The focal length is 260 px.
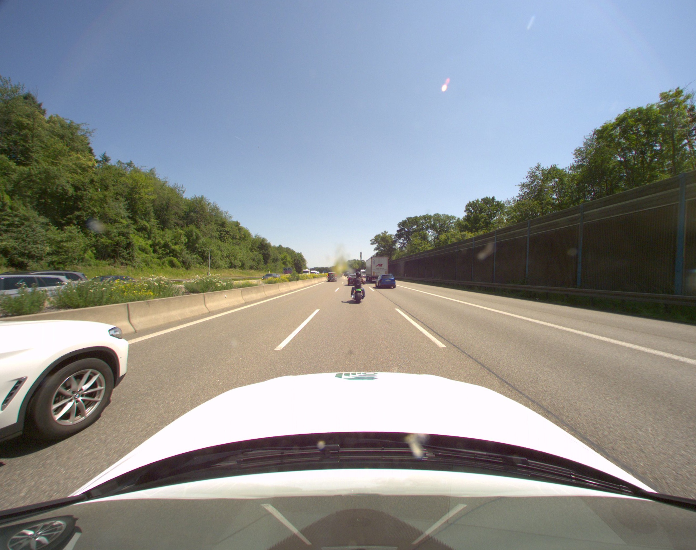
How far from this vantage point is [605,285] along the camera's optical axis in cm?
1199

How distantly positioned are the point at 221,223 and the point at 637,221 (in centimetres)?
8553

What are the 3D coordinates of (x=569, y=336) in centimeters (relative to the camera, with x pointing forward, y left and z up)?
(604, -503, -143)

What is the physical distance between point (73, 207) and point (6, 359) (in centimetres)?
4798

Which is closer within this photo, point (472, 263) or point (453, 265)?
point (472, 263)

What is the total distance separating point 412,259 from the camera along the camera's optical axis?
165 ft

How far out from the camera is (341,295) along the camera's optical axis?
62.0 ft

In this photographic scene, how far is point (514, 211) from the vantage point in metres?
64.0

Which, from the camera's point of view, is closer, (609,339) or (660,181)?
(609,339)

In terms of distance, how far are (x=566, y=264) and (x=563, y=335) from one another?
10.6 meters

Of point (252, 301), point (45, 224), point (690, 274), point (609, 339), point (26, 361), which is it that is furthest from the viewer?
point (45, 224)

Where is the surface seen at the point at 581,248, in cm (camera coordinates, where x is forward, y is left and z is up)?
(1337, -1174, 129)

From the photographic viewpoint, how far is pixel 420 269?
1747 inches

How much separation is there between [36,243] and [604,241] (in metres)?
46.7

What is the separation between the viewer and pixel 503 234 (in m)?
20.4

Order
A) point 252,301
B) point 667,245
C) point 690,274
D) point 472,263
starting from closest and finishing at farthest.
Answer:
point 690,274 → point 667,245 → point 252,301 → point 472,263

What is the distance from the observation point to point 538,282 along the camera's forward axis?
16.3 meters

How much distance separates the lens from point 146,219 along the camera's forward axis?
51.5 m

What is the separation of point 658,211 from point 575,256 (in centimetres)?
396

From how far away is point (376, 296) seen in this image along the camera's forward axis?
17.4m

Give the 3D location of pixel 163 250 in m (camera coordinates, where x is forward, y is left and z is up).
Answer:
(47.27, 34.39, 4.11)

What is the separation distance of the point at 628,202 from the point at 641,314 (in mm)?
5328

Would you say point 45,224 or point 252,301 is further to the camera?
point 45,224
